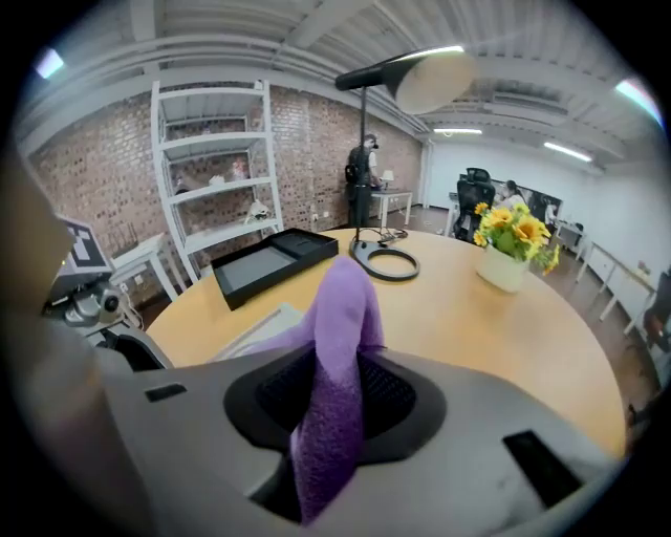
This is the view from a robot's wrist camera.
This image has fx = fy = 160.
estimated 3D distance, the point at (232, 316) to the point at (305, 185) ... 2.63 m
the point at (245, 269) z distance from camera ... 0.39 m
camera depth of the point at (242, 148) ... 1.50 m
